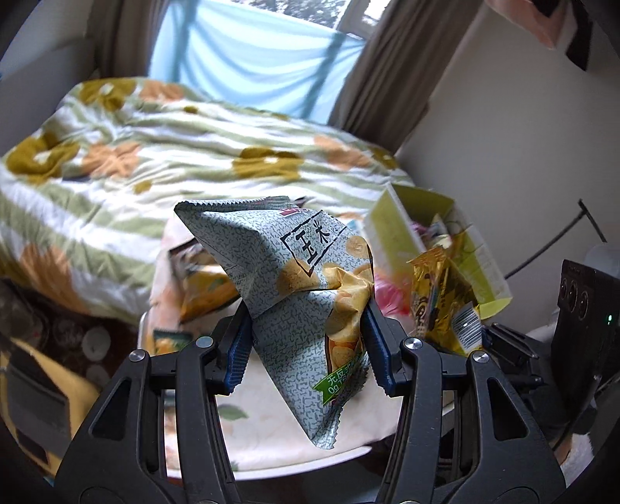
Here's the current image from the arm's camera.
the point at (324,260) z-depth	10.2 centimeters
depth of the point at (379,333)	8.6 centimeters
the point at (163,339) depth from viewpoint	23.5 centimeters
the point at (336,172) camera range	100.5 centimeters
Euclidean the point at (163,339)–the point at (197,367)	24.1 centimeters
